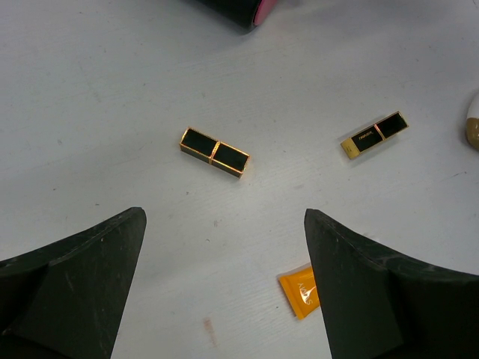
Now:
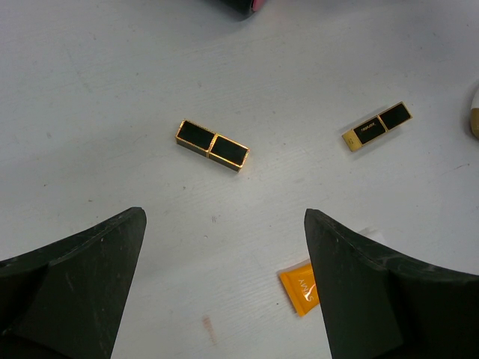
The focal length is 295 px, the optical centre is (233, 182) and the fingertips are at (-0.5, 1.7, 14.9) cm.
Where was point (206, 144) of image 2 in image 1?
[208, 151]
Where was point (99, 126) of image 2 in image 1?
[107, 134]
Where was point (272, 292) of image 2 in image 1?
[272, 295]
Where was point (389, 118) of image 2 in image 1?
[386, 127]
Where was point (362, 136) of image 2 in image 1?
[360, 144]
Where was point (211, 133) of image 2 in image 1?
[213, 140]
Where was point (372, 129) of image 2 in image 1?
[369, 138]
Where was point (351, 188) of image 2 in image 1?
[349, 194]
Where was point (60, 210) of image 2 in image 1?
[68, 213]
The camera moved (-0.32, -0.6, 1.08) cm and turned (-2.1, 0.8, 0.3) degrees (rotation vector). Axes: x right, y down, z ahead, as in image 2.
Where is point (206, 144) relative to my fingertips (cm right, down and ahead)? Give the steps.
In image 1: (208, 151)
Lens distortion: small
With the camera's turn undone = (208, 151) rotated by (2.1, -0.8, -0.3) degrees = (204, 140)
Shift in y = 140 - 144 = -4 px, too small to triangulate
Depth ≈ 29.7 cm
Right of the camera = (x - centre x) × depth / focal length = (206 - 233) × 29.7 / 295 = -2.7 cm
Down from the camera = (y - centre y) × depth / focal length = (144 - 182) × 29.7 / 295 = -3.8 cm
From the fingertips = (right, down, depth) - fingertips = (-2.7, -3.8, 29.7) - (-0.5, 1.7, 14.9) = (-2.2, -5.5, 14.8) cm
Between the fingers? no
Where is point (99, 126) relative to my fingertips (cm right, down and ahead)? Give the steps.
In image 1: (107, 134)
Lens distortion: small
With the camera's turn undone = (107, 134) rotated by (2.1, -0.8, -0.3) degrees = (101, 123)
Shift in y = 123 - 126 = -3 px, too small to triangulate
Depth ≈ 31.0 cm
Right of the camera ≈ -14.3 cm
Down from the camera ≈ -5.9 cm
From the fingertips = (right, down, depth) - fingertips = (-14.3, -5.9, 31.0) - (-0.5, 1.7, 14.9) = (-13.8, -7.6, 16.1) cm
Between the fingers? no
